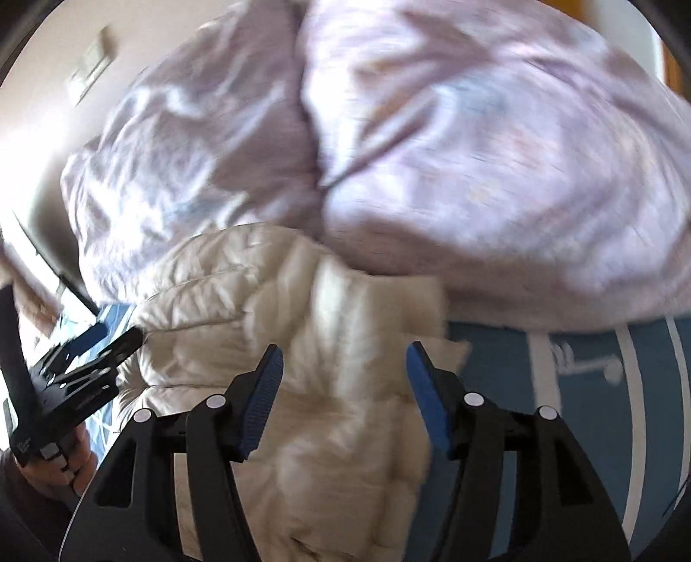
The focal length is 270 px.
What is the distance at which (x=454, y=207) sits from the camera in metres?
0.214

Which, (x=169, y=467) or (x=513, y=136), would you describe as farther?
(x=513, y=136)

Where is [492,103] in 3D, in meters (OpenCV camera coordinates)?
(0.114, -0.139, 0.149)

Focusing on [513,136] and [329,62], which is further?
[329,62]

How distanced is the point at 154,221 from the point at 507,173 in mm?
461

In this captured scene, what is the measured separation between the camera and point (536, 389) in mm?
194

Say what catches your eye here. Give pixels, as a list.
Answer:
- switch plate (91, 65)
- jacket (311, 345)

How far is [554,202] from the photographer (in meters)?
0.165

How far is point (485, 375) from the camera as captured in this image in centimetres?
22.1

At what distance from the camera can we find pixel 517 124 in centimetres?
14.8

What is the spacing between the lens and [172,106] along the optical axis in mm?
229

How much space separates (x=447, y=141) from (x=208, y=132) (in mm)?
256

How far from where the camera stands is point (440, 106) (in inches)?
6.62

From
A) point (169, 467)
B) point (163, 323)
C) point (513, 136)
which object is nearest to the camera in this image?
point (169, 467)

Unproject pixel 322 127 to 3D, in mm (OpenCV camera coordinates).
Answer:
(-25, -165, 250)

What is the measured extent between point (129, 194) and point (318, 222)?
332 mm

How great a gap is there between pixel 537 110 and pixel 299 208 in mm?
266

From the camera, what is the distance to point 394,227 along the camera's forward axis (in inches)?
10.20
